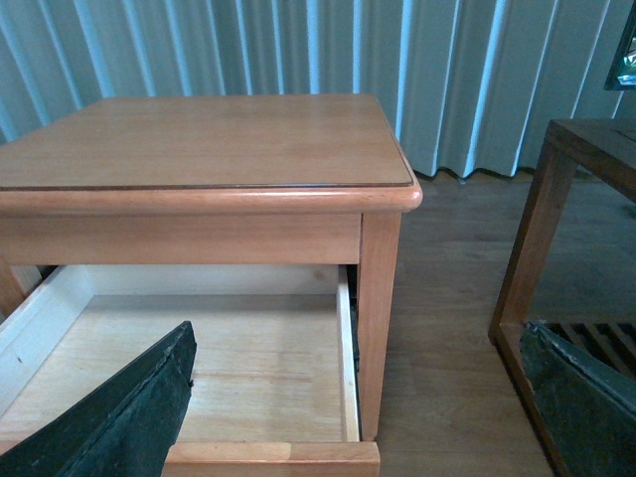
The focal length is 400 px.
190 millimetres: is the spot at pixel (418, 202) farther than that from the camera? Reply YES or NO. YES
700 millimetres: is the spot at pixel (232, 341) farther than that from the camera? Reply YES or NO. NO
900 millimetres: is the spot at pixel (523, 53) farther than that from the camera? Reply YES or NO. YES
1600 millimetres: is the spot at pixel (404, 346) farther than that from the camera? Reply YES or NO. NO
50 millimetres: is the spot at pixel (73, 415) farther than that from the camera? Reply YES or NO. YES
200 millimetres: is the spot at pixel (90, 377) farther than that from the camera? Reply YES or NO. YES
